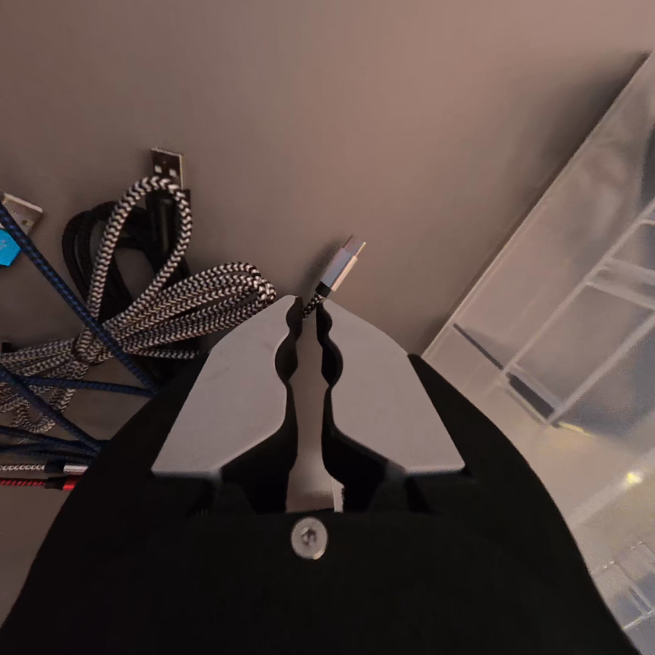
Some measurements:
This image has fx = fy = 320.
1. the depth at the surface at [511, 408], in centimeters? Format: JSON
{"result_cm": 12.0}
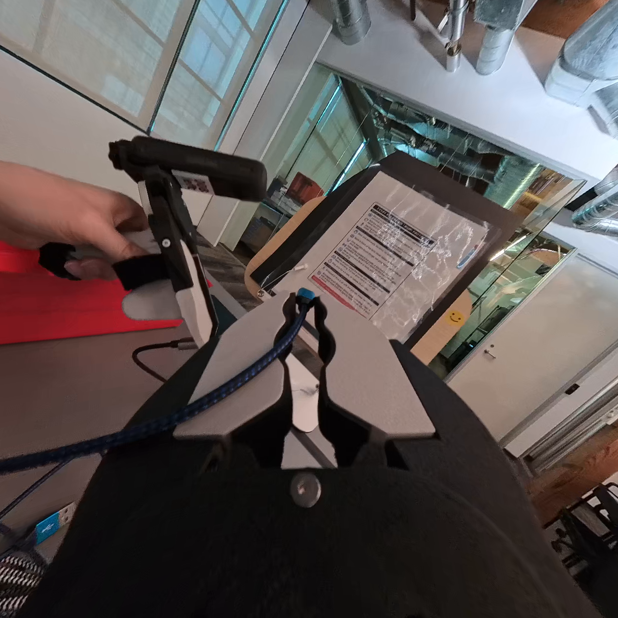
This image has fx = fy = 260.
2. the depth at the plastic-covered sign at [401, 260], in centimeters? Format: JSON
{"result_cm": 41.7}
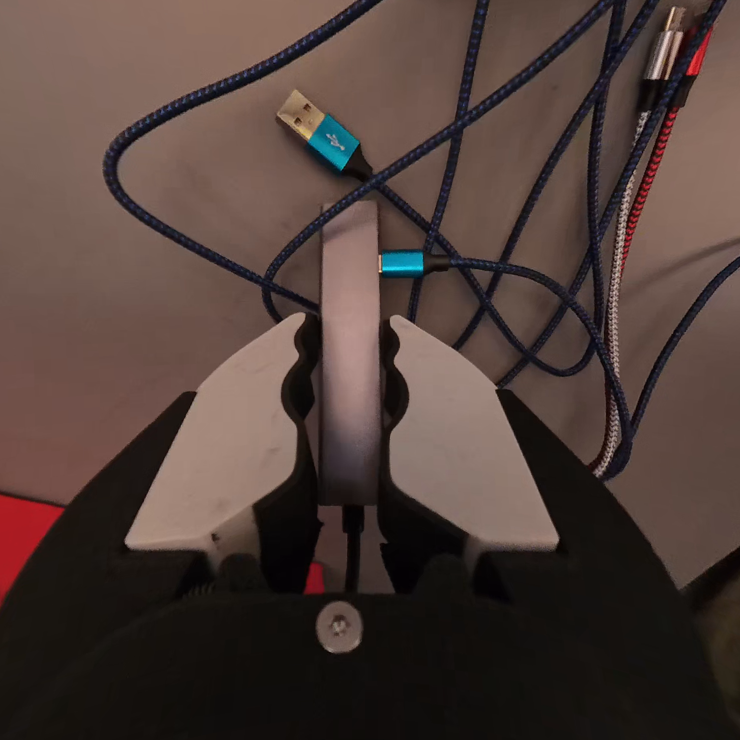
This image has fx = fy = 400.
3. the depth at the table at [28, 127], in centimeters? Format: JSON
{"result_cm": 12.3}
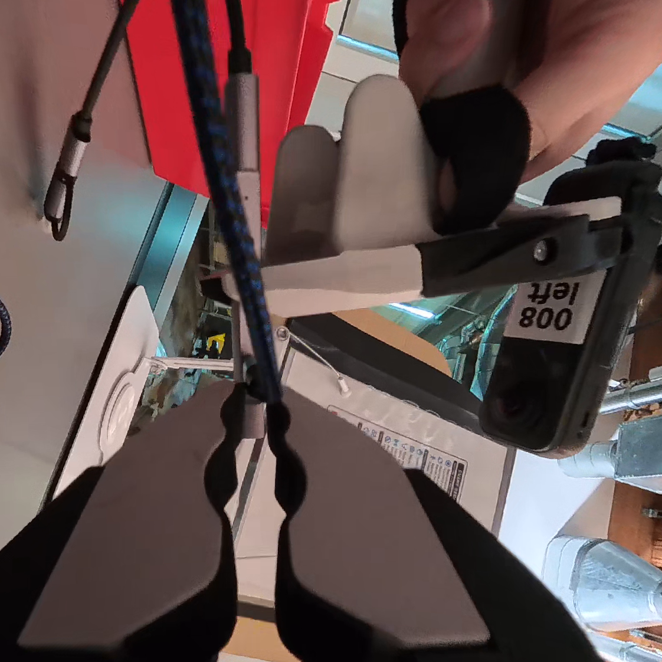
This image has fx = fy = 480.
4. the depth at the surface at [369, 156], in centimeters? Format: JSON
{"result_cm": 14.4}
